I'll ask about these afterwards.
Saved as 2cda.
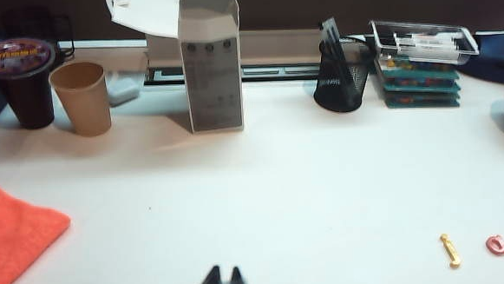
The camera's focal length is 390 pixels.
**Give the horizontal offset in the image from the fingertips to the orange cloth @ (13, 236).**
269mm to the left

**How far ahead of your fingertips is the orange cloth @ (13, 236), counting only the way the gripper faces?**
255mm

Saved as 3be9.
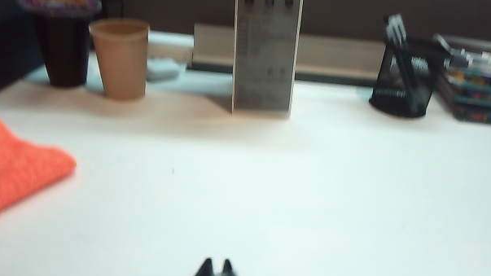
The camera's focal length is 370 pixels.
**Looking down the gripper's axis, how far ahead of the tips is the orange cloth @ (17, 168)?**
199mm

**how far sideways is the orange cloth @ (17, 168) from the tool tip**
198mm to the left

